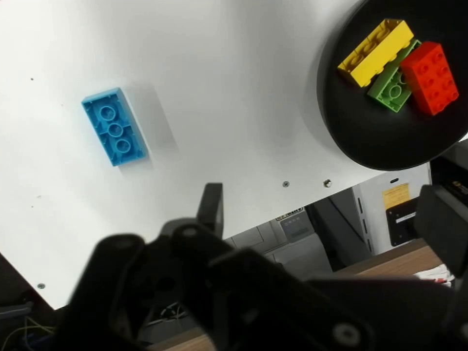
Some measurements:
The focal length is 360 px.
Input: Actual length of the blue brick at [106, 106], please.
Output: 6.8 cm.
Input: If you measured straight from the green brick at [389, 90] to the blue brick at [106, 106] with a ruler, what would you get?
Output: 27.0 cm.
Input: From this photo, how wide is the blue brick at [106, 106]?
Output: 3.6 cm.
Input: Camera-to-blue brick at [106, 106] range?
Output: 31.7 cm.
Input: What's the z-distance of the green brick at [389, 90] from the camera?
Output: 35.5 cm.
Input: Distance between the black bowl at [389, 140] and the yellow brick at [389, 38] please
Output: 10.3 cm.
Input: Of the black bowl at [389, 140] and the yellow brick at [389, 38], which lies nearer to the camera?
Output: The yellow brick.
